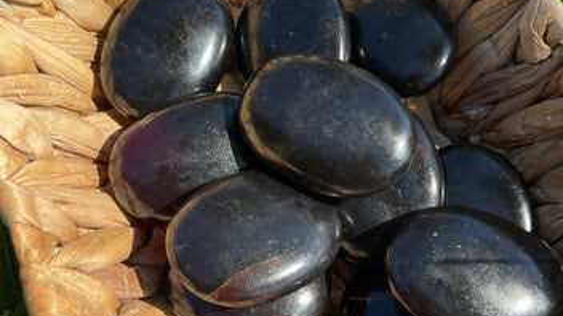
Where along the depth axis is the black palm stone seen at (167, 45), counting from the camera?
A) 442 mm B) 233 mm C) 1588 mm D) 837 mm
A
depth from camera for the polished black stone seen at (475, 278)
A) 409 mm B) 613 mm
A
